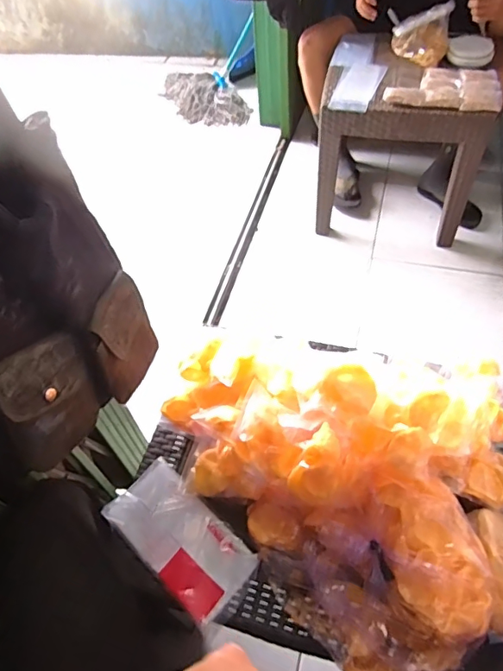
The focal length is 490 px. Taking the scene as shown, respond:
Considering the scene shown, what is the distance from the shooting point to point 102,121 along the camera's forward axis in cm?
222.7

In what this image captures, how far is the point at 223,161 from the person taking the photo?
1.941m

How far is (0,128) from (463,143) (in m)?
1.174

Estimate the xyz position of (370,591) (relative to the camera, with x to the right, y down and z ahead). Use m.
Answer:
(0.138, 0.297, 0.563)

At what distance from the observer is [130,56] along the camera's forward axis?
2420 mm

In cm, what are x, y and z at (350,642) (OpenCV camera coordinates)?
(11.2, 34.8, 55.0)

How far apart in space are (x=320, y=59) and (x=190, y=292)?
817mm

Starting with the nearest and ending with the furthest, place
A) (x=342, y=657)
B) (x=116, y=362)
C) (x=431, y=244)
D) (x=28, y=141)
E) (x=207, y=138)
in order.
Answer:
1. (x=28, y=141)
2. (x=342, y=657)
3. (x=116, y=362)
4. (x=431, y=244)
5. (x=207, y=138)

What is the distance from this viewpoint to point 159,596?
0.607 meters

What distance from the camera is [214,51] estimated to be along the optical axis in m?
2.316

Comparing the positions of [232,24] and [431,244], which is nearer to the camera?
[431,244]

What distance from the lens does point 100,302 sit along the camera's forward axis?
607 millimetres

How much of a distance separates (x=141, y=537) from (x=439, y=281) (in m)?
1.184

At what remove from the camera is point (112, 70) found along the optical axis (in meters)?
2.384

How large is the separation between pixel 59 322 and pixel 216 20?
7.145 feet

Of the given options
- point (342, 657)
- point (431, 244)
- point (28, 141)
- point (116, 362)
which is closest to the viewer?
point (28, 141)

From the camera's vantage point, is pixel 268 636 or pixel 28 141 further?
pixel 268 636

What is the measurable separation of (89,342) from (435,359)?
36.77 inches

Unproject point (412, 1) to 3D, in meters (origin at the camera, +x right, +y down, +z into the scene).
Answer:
(0.530, -1.098, 1.626)

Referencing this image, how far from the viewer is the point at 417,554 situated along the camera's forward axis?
0.551 m

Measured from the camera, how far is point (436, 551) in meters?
0.556

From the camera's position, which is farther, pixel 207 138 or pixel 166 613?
pixel 207 138

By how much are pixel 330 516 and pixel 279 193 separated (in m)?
1.367
